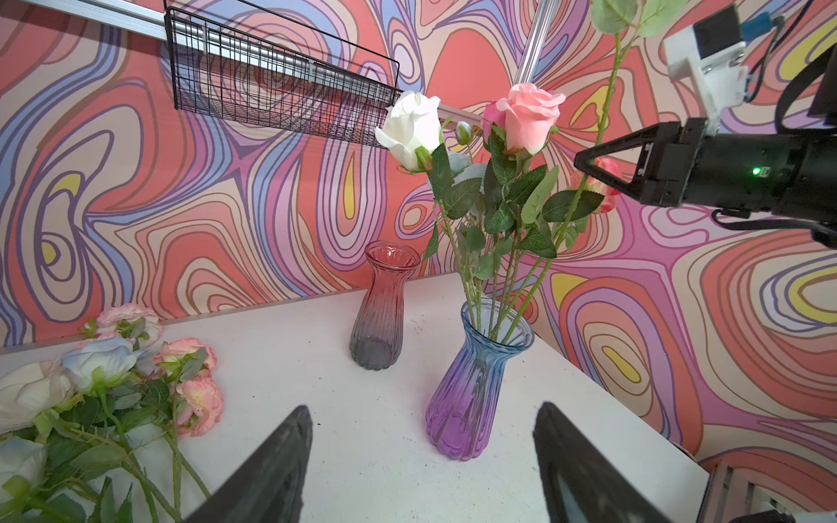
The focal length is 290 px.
Question: Give me the position of the pink bloom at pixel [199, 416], taking the gripper's closed fingertip point as the reference, in inches along the camera axes (x right, y down, z forward).
Answer: (-11.6, 5.8, 11.5)

Question: How far is the bud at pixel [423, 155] from the closed-fingertip point along each camera axis (x right, y down, z forward)? Report x, y, z in inches, measured from the fingertips.
Answer: (0.1, -5.0, 5.7)

Question: from the fingertips to the purple vase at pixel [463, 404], what's the x, y, z offset in inches? axes are x right, y down, z forward.
Answer: (2.4, 5.8, 12.8)

